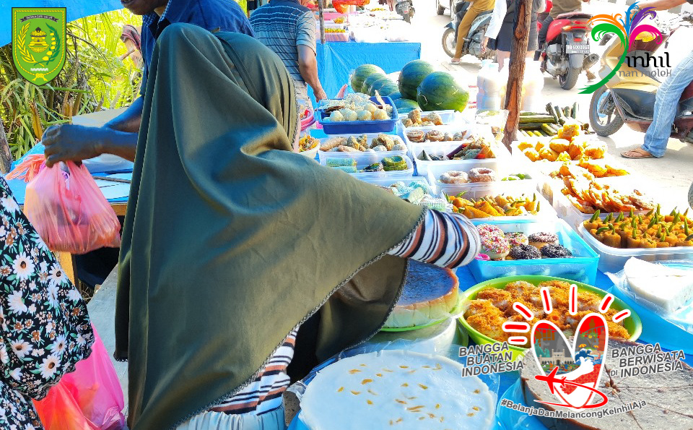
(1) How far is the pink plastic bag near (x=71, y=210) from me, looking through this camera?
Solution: Around 1.72 meters.
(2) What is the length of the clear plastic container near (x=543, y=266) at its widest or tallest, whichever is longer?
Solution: About 0.28 meters, I think.
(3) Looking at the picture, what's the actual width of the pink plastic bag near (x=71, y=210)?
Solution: Probably around 0.25 meters.
